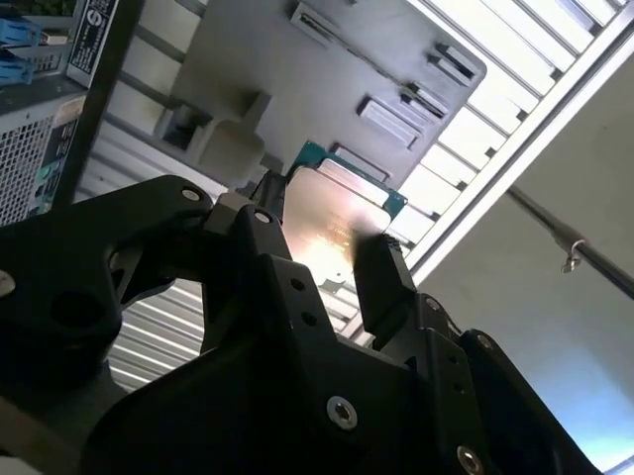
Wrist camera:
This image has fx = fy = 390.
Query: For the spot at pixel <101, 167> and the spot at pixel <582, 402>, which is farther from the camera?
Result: the spot at pixel <582, 402>
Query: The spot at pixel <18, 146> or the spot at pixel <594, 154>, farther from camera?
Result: the spot at pixel <594, 154>
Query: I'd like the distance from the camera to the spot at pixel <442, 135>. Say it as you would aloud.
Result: thirty-six centimetres
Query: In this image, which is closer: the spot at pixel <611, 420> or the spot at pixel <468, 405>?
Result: the spot at pixel <468, 405>
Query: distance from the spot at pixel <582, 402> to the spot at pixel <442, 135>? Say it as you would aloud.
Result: two hundred thirteen centimetres
